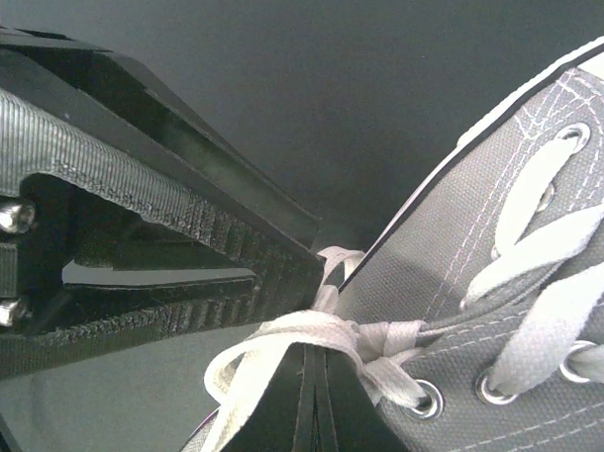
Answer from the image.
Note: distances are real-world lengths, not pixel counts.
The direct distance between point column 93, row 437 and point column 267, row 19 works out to 23.6 cm.
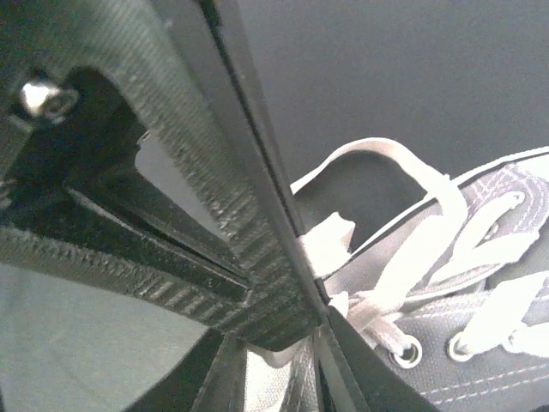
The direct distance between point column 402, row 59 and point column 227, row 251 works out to 20.8 cm.
